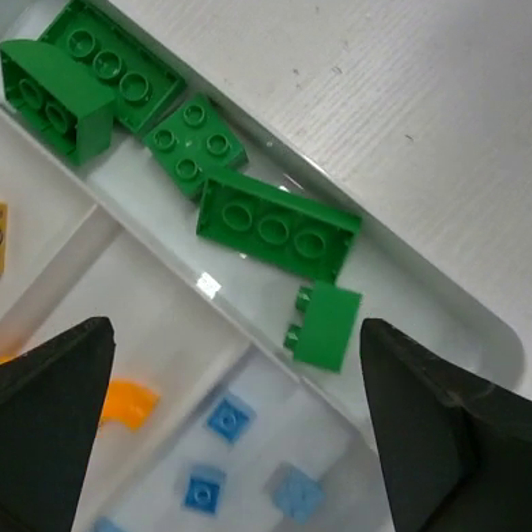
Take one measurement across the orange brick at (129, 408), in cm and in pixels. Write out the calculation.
True size ≈ 1.9 cm
Edges: (126, 427), (135, 381)
Apparent size = √((135 - 126)² + (427 - 381)²) = 47 px
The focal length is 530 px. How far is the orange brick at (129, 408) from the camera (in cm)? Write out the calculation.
Depth = focal length · true size / apparent size = 530 · 1.9 / 47 = 21.4 cm
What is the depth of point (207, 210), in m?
0.223
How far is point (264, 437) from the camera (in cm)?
22.8
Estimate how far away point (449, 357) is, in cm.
22.7
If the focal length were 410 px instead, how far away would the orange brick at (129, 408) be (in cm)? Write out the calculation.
Depth = focal length · true size / apparent size = 410 · 1.9 / 47 = 16.6 cm
